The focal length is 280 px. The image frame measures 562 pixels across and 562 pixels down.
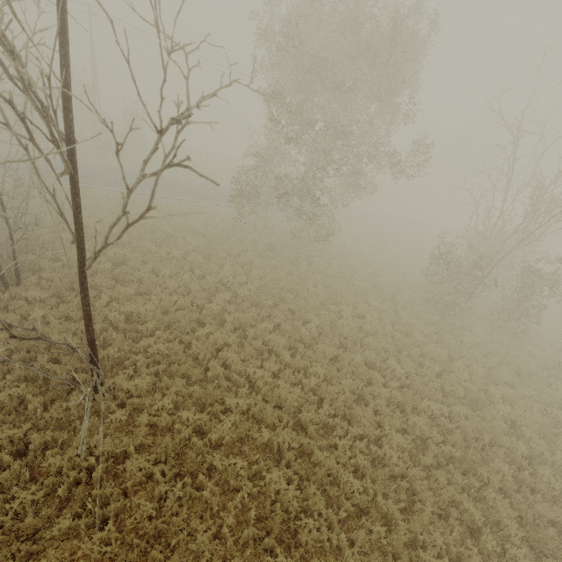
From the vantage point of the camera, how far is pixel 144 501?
517 centimetres

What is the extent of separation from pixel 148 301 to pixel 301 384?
629cm

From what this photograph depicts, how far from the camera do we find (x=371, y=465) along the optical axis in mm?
7066

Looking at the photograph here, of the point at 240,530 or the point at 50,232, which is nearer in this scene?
the point at 240,530

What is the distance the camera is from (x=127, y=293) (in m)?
10.5

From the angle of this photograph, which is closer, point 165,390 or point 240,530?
point 240,530

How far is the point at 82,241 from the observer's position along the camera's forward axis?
5285 mm

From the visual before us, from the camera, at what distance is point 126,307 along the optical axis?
9.83 meters

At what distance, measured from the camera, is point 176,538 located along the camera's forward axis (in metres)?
5.24

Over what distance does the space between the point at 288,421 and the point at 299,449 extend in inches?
31.2

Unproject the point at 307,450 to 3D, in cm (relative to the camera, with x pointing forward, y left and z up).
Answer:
(718, -68, -434)

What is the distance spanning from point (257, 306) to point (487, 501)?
9.32 metres

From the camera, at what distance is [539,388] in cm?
1112

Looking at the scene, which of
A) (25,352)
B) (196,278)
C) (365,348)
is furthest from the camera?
(196,278)

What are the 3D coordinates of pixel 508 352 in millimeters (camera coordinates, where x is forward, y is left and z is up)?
(13867, -11245, -3532)

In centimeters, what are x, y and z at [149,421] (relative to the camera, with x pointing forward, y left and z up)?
(693, 324, -346)

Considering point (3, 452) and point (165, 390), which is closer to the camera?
point (3, 452)

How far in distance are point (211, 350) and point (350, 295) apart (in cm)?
826

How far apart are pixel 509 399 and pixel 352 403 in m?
6.94

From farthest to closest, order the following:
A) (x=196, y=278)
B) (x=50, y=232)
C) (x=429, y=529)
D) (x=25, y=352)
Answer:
1. (x=50, y=232)
2. (x=196, y=278)
3. (x=25, y=352)
4. (x=429, y=529)

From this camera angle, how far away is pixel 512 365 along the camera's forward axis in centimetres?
1270
